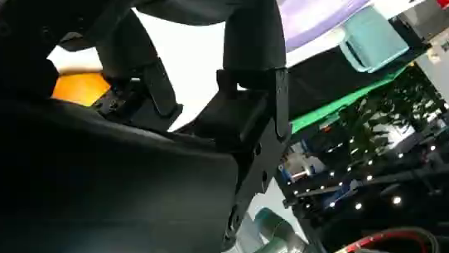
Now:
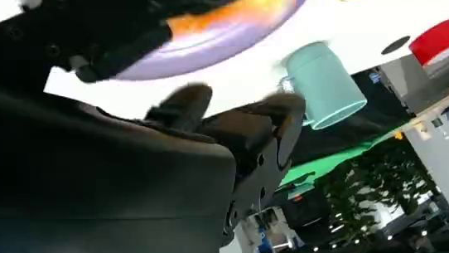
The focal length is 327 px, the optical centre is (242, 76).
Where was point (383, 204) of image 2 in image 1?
[394, 126]
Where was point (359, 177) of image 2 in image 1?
[372, 104]
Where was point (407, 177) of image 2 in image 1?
[416, 99]
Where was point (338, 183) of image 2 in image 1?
[352, 113]
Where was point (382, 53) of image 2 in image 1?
[409, 2]
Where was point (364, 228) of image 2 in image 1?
[377, 149]
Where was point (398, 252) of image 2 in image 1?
[409, 167]
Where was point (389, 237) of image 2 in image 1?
[400, 155]
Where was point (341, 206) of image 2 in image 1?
[357, 132]
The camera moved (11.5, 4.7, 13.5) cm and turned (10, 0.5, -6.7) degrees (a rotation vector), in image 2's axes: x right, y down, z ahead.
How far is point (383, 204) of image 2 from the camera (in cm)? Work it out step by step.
In image 1: (394, 126)
Lens distortion: small
Without the rotation = (394, 126) rotated by (-10, -0.5, 6.7) degrees = (387, 205)
Disparity in x = 387 - 383 = 4 px, too small to triangulate
Depth by eye ≈ 390.3 cm
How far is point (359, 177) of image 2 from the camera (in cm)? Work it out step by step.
In image 1: (372, 104)
Lens distortion: small
Without the rotation = (372, 104) rotated by (-10, -0.5, 6.7) degrees = (366, 178)
Disparity in x = 366 - 359 = 7 px, too small to triangulate
Depth by eye ≈ 397.4 cm
